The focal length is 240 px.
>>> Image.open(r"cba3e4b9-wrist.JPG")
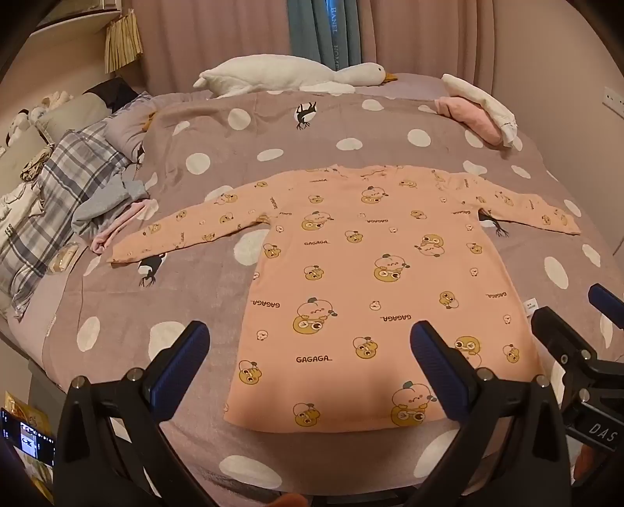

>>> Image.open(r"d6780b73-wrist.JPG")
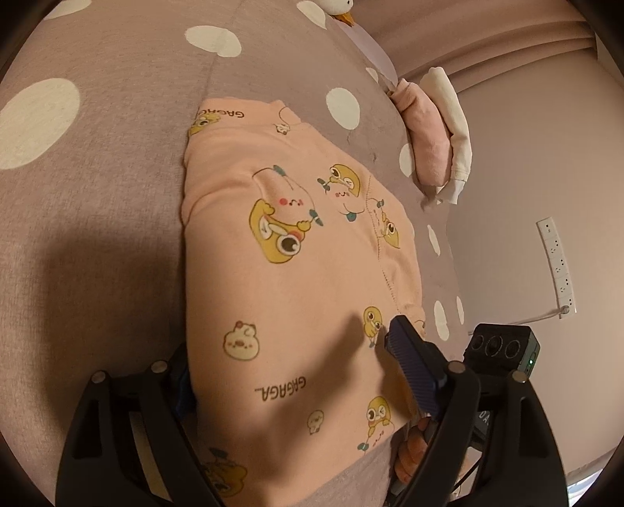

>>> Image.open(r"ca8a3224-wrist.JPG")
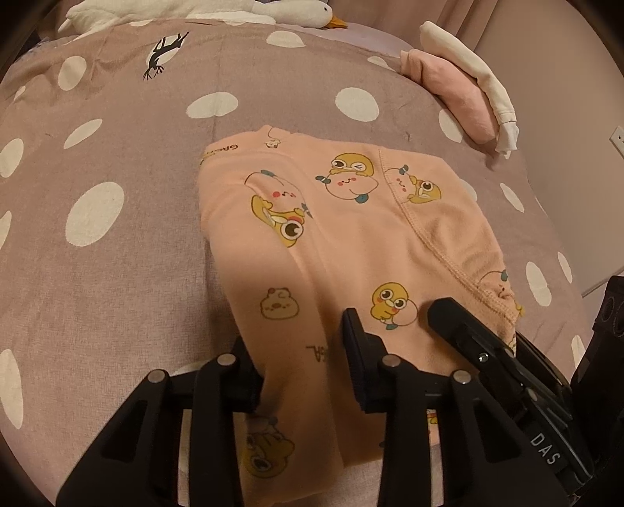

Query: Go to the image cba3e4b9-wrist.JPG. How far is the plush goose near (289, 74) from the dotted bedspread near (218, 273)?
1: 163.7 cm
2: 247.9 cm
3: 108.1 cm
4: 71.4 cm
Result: 4
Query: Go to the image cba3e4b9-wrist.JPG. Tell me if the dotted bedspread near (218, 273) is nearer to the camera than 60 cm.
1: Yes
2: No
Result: 1
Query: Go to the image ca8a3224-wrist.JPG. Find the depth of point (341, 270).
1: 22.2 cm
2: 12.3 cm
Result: 2
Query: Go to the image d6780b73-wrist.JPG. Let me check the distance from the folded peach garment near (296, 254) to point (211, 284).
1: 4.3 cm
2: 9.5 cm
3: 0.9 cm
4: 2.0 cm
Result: 1
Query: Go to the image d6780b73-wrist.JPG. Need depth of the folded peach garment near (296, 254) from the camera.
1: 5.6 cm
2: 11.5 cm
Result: 2
